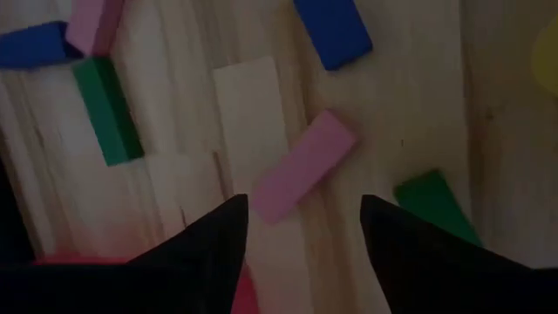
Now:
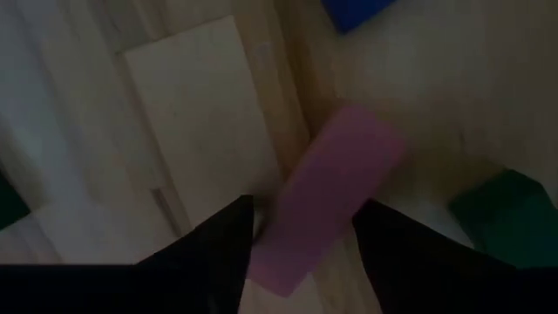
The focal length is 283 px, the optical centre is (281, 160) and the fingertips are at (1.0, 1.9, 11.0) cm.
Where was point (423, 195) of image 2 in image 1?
[378, 179]
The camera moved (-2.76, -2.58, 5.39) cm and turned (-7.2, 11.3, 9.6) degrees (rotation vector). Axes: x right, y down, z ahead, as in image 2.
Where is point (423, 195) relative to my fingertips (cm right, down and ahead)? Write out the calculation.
In image 1: (378, 179)
Lens distortion: small
With the camera's turn undone = (378, 179) rotated by (7.2, -11.3, -9.6) degrees = (318, 132)
Shift in x = 318 - 423 = -105 px
Pixels from centre = 318 - 281 = 37 px
Depth = (focal length * move right - pixels from centre * move ahead) / shift = (283 * (-2.76) - 37 * 5.39) / (-105) = (-781.08 - 199.43) / (-105) = -980.51 / (-105) = 9.3 cm
Right of the camera = (x - centre x) * depth / focal length = (423 - 281) * 9.3 / 283 = 4.7 cm
Down from the camera = (y - centre y) * depth / focal length = (195 - 160) * 9.3 / 283 = 1.2 cm
From the fingertips = (right, down, depth) - fingertips = (4.7, 1.2, 9.3) - (1.0, 1.9, 11.0) = (3.7, -0.7, -1.7) cm
Between the fingers? maybe
